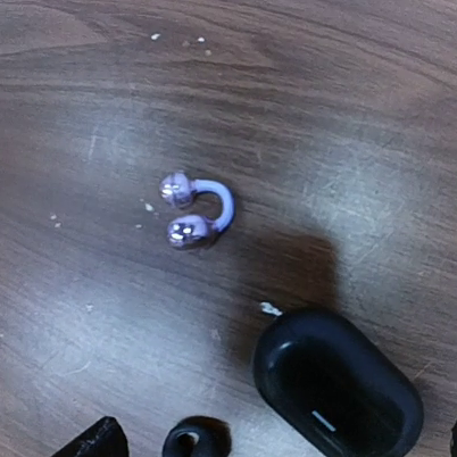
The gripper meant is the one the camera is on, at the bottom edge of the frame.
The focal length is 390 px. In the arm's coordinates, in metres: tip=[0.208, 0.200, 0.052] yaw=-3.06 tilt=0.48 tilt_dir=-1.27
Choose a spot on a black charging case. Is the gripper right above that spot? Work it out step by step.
Black charging case: pixel (321, 374)
Spot straight below the gripper: (297, 414)
Error right in the picture ≈ 0.008 m
Error up in the picture ≈ 0.013 m
Picture right, in the arm's axes = (cos(yaw), sin(yaw)) = (cos(-3.06), sin(-3.06)) = (-0.997, -0.082)
Picture up, in the arm's axes = (-sin(yaw), cos(yaw)) = (0.082, -0.997)
Move = error right × picture right + error up × picture up = 0.008 × (-0.997, -0.082) + 0.013 × (0.082, -0.997) = (-0.007, -0.014) m
New position = tip + move = (0.208, 0.200) + (-0.007, -0.014) = (0.201, 0.186) m
Length of the move = √((-0.007)² + (-0.014)²) = 0.016 m
Lined up (within 0.02 m)? 0.016 < 0.02, so yes
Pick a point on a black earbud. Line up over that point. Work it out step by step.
Black earbud: pixel (198, 445)
Spot straight below the gripper: (297, 414)
Error right in the picture ≈ -0.039 m
Error up in the picture ≈ -0.021 m
Picture right, in the arm's axes = (cos(yaw), sin(yaw)) = (cos(-3.06), sin(-3.06)) = (-0.997, -0.082)
Picture up, in the arm's axes = (-sin(yaw), cos(yaw)) = (0.082, -0.997)
Move = error right × picture right + error up × picture up = -0.039 × (-0.997, -0.082) + (-0.021) × (0.082, -0.997) = (0.037, 0.024) m
New position = tip + move = (0.208, 0.200) + (0.037, 0.024) = (0.245, 0.224) m
Length of the move = √(0.037² + 0.024²) = 0.044 m
Lined up already (within 0.02 m)? 0.044 ≥ 0.02, so no
